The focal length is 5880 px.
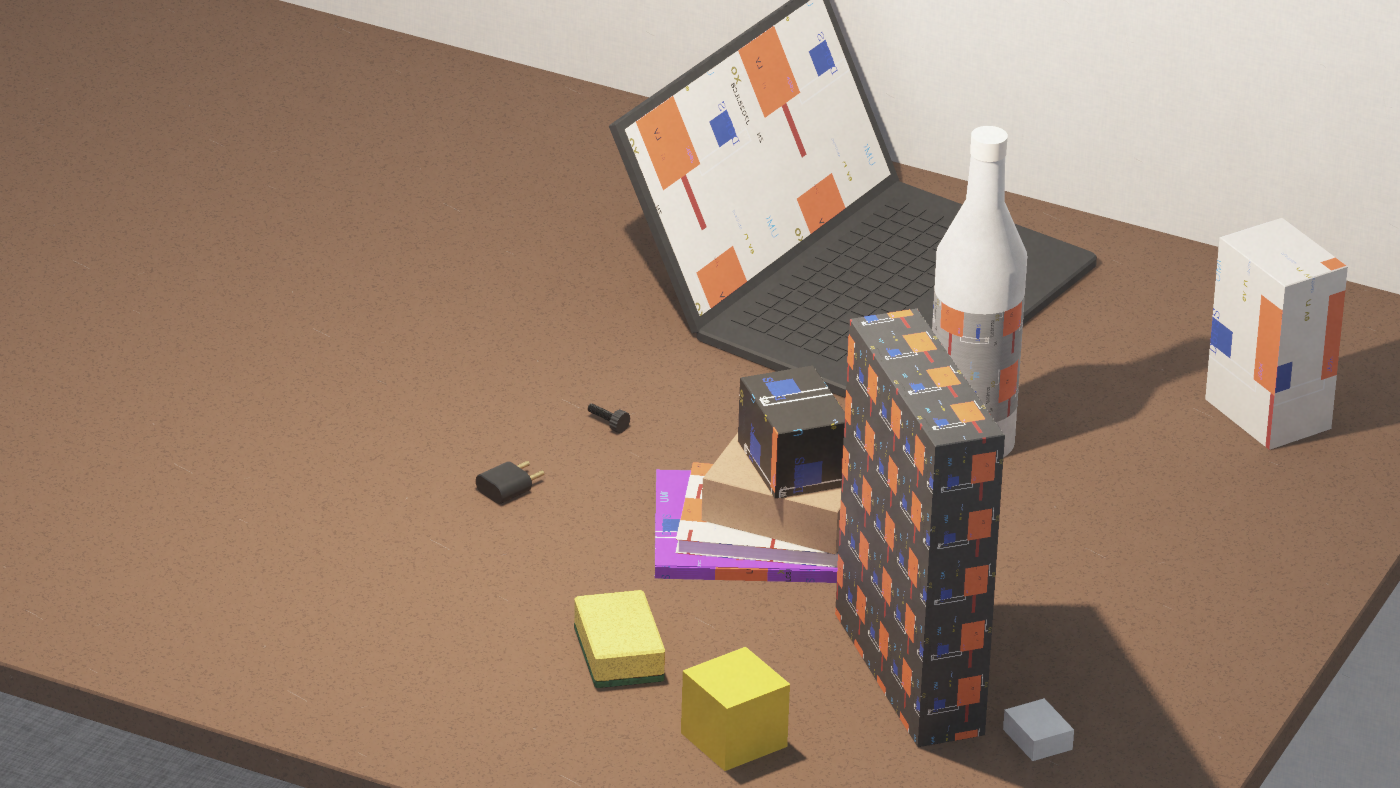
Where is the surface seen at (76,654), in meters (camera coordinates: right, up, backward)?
(-0.501, -0.209, -4.726)

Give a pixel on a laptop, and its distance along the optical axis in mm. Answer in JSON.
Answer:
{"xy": [793, 200], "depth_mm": 5256}

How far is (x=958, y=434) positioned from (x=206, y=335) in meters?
0.890

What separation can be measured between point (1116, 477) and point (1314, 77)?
0.441 m

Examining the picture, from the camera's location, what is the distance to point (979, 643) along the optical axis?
4.614m

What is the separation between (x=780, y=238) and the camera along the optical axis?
206.20 inches

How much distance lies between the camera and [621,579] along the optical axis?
190.42 inches

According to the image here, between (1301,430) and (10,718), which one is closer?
(1301,430)

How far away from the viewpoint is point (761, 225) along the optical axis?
17.126 feet

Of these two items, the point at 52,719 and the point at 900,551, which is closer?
the point at 900,551

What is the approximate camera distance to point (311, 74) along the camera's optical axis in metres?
5.528

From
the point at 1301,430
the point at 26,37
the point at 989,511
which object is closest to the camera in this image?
the point at 989,511

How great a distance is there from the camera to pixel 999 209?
489.2cm

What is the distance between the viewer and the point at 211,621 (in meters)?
4.770

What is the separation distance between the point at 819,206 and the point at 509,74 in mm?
407

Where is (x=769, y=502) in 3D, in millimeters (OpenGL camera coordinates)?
(57, -89, -4827)

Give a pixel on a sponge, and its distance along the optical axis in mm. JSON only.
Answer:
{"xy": [619, 639], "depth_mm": 4710}

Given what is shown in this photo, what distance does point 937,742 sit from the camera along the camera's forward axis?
4.654 meters

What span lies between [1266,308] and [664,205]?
0.541 metres
